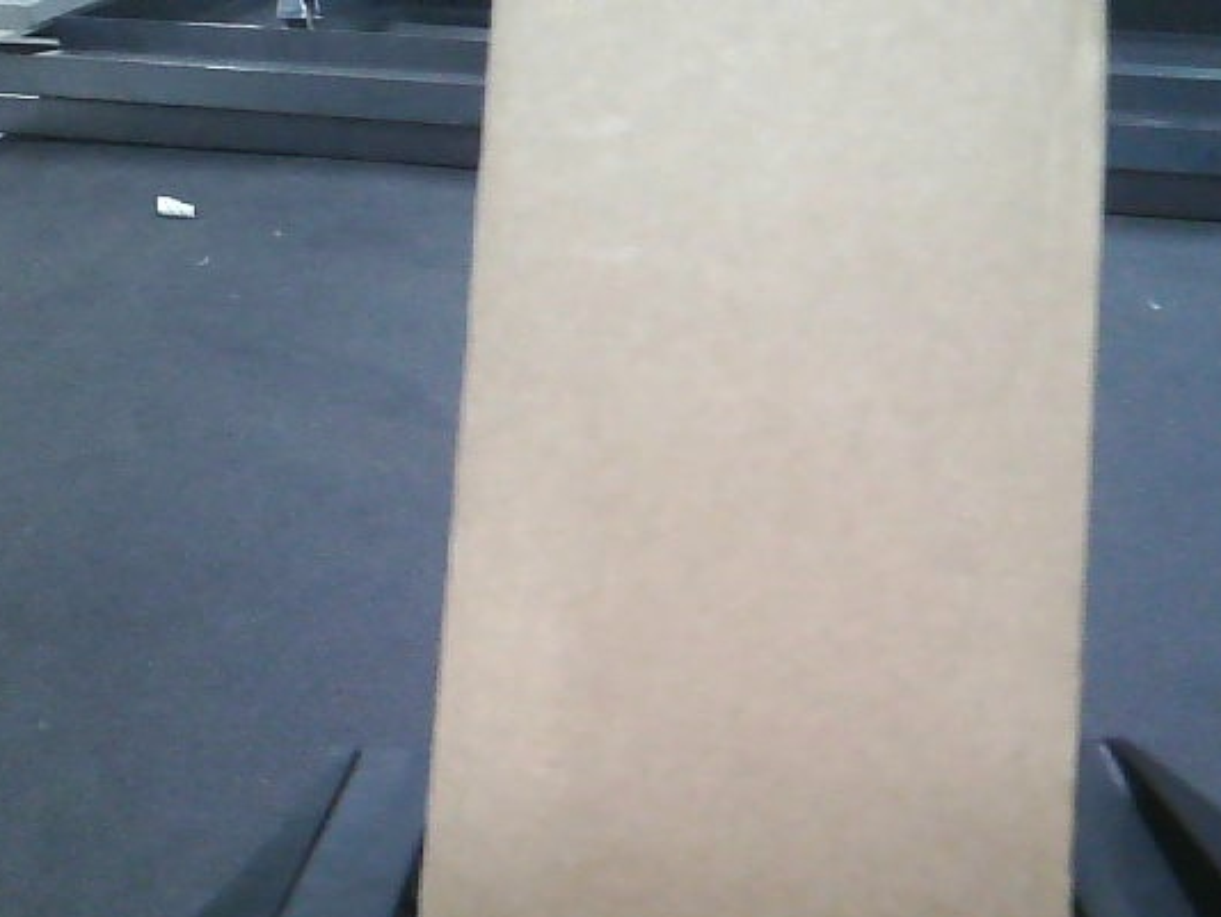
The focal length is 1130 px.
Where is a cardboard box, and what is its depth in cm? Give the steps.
Location: (773, 458)
Endpoints: (451, 534), (1084, 563)
Size in the image = √((1084 - 451)² + (563 - 534)²) = 634 px
True size ≈ 4.8 cm
Depth = focal length × true size / size in the image = 1130 × 4.8 / 634 = 8.6 cm
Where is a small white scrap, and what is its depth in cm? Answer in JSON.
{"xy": [179, 206], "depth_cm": 100.1}
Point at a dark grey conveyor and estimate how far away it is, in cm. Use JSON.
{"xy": [216, 458], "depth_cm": 68.4}
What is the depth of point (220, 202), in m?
1.012
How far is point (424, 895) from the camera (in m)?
0.086
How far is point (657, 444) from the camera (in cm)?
8.5
